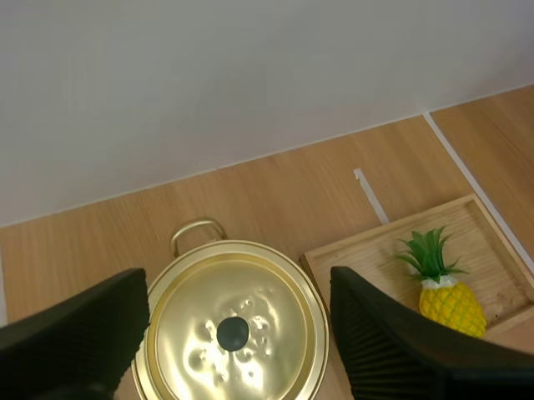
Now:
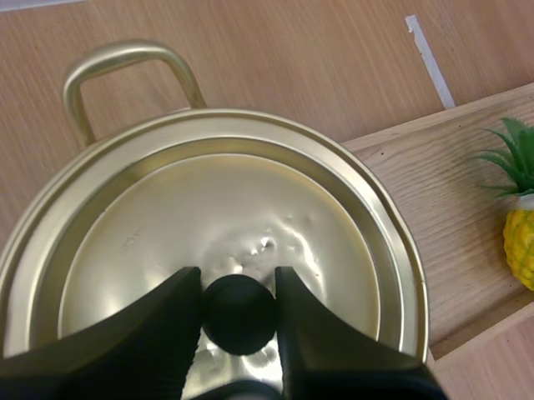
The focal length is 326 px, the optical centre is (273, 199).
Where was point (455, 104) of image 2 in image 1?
[390, 221]
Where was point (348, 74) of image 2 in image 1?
[316, 208]
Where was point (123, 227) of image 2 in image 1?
[190, 298]
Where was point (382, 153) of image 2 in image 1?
[336, 256]
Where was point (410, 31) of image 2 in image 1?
[357, 178]
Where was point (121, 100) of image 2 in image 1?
[187, 232]
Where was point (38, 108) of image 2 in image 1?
[147, 239]
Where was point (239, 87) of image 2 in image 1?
[250, 221]
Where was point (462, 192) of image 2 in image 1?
[393, 279]
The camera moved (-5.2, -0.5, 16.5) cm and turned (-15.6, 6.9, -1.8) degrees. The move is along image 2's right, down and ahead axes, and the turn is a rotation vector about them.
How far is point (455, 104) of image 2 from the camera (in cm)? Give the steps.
In image 1: (390, 221)
Lens distortion: small
Corrected for the turn = (390, 221) rotated by (15.6, -6.9, 1.8) degrees = (349, 135)
Shift in x = 349 - 455 = -106 px
Pixels from centre = 349 - 273 = 76 px
Depth = (focal length * move right - pixels from centre * move ahead) / shift = (326 * (-5.2) - 76 * 16.5) / (-106) = (-1695.2 - 1254) / (-106) = -2949.2 / (-106) = 27.8 cm
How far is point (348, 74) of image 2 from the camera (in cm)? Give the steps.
In image 1: (316, 208)
Lens distortion: small
Corrected for the turn = (316, 208) rotated by (15.6, -6.9, 1.8) degrees = (278, 119)
Shift in x = 278 - 348 = -70 px
Pixels from centre = 278 - 273 = 5 px
Depth = (focal length * move right - pixels from centre * move ahead) / shift = (326 * (-5.2) - 5 * 16.5) / (-70) = (-1695.2 - 82.5) / (-70) = -1777.7 / (-70) = 25.4 cm
